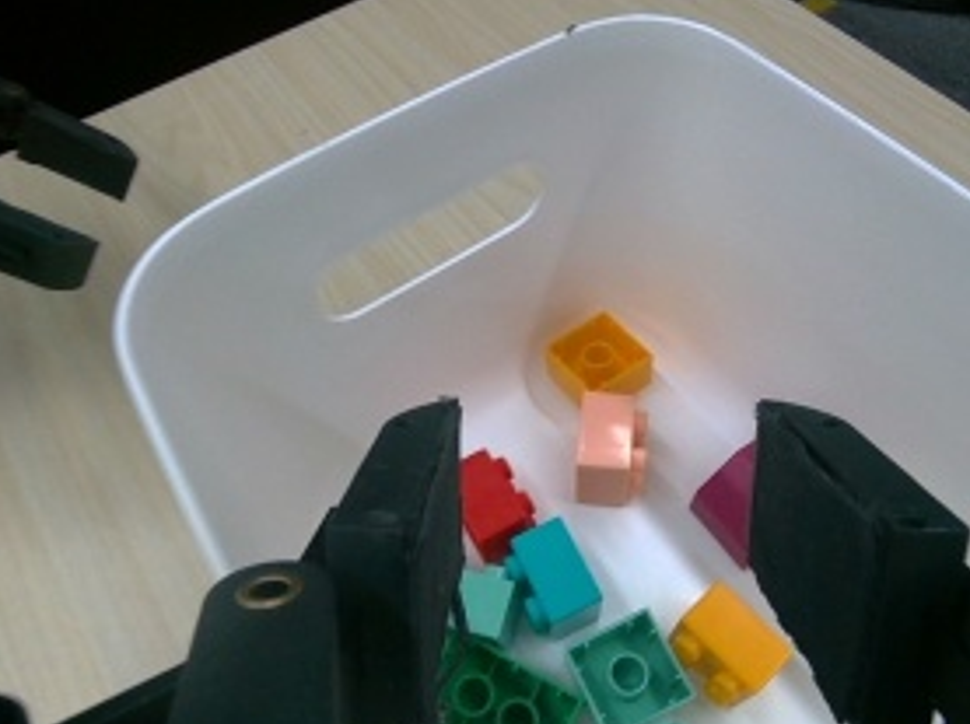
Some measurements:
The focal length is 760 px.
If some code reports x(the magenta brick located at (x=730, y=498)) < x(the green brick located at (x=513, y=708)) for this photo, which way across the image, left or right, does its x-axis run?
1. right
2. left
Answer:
2. left
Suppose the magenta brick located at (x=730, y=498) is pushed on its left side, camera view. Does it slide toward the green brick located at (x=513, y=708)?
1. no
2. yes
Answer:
1. no
